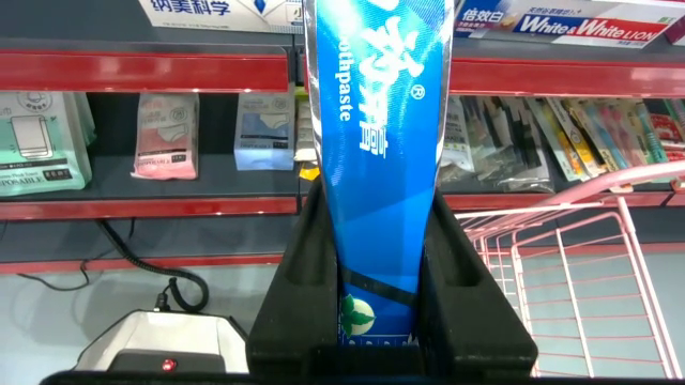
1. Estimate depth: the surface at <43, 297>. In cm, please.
Looks like 106.5 centimetres.
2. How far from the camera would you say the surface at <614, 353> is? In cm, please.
Maybe 116.7 centimetres.
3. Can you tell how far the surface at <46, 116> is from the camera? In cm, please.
Around 62.5 centimetres.
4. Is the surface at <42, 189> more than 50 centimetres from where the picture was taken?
yes
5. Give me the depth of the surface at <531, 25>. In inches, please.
Close to 13.7 inches.
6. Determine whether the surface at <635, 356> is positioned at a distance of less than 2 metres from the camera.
yes
